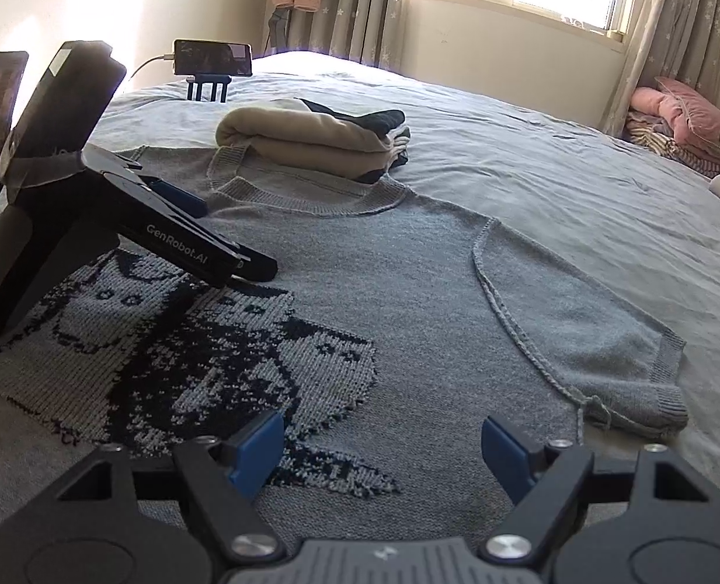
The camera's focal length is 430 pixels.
For this image, determine the depth of the spot at [357, 371]. (in centimetres) Format: JSON
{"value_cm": 19.9}

Am I right that the spot at [263, 71] is closer to the camera than the spot at [19, 270], or not? Format: JSON
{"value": false}

I'm wondering how far the spot at [476, 536] is from the spot at [712, 204]. (in centimetres) Format: JSON
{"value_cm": 113.0}

how far away is the spot at [712, 204] from the camera in this shot
(in centimetres) Format: JSON
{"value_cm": 81.5}

what depth is the spot at [411, 355] at
(in centimetres) Format: JSON
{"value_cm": 21.7}

Which is closer to where the photo was taken from, the spot at [177, 15] or the spot at [476, 536]? Format: JSON
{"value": "spot at [476, 536]"}

